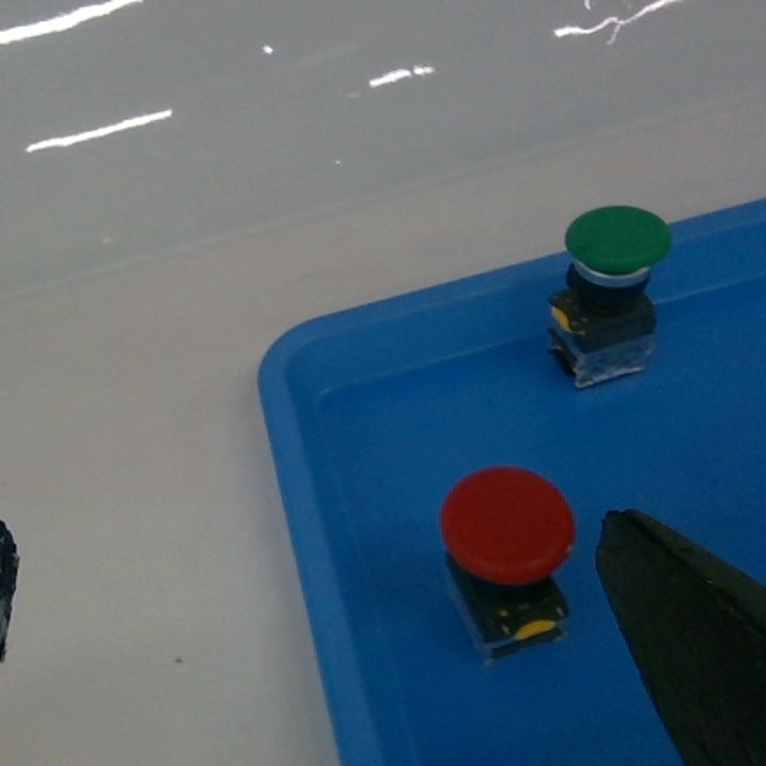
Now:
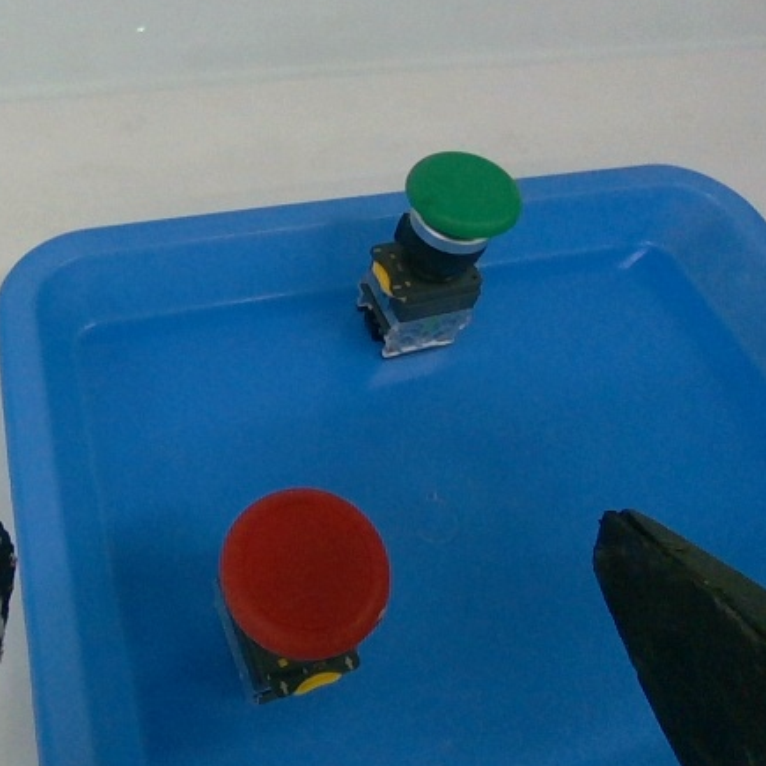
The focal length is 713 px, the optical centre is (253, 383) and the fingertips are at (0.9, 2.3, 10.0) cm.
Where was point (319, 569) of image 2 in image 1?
[515, 518]
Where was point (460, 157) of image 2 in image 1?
[612, 209]
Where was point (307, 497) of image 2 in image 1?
[501, 471]
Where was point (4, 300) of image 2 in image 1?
[263, 375]
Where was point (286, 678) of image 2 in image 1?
[506, 623]
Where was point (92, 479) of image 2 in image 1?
[343, 505]
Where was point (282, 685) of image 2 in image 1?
[505, 629]
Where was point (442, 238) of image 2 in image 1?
[605, 276]
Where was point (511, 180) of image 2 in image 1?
[659, 218]
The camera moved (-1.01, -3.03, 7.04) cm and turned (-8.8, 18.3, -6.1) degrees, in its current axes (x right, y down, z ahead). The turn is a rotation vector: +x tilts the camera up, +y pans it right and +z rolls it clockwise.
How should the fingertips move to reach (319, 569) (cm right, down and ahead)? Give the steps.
In image 1: (515, 518)
Lens distortion: small
With the camera's turn undone = (515, 518) rotated by (8.8, -18.3, 6.1) degrees = (265, 415)
Disparity in y = 415 − 569 = -154 px
Pixels from centre = 415 − 383 = 32 px
Depth = (focal length × move down − pixels from centre × move ahead) ÷ disparity = (713 × (-3.03) − 32 × 7.04) ÷ (-154) = (-2160.39 − 225.28) ÷ (-154) = -2385.67 ÷ (-154) = 15.5 cm
Right of the camera = (x − centre x) × depth ÷ focal length = (319 − 253) × 15.5 ÷ 713 = 1.4 cm
Down from the camera = (y − centre y) × depth ÷ focal length = (569 − 383) × 15.5 ÷ 713 = 4.0 cm
From the fingertips = (right, down, depth) − fingertips = (1.4, 4.0, 15.5) − (0.9, 2.3, 10.0) = (0.5, 1.7, 5.5) cm
Would the fingertips close on that exact spot? no
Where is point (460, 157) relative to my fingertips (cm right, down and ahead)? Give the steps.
In image 1: (612, 209)
Lens distortion: small
With the camera's turn undone = (612, 209) rotated by (8.8, -18.3, 6.1) degrees = (388, 138)
Disparity in x = 388 − 460 = -72 px
Pixels from centre = 388 − 253 = 135 px
Depth = (focal length × move right − pixels from centre × move ahead) ÷ disparity = (713 × (-1.01) − 135 × 7.04) ÷ (-72) = (-720.13 − 950.4) ÷ (-72) = -1670.53 ÷ (-72) = 23.2 cm
Right of the camera = (x − centre x) × depth ÷ focal length = (460 − 253) × 23.2 ÷ 713 = 6.7 cm
Down from the camera = (y − centre y) × depth ÷ focal length = (157 − 383) × 23.2 ÷ 713 = -7.4 cm
From the fingertips = (right, down, depth) − fingertips = (6.7, -7.4, 23.2) − (0.9, 2.3, 10.0) = (5.8, -9.7, 13.2) cm
Would the fingertips close on that exact spot? no
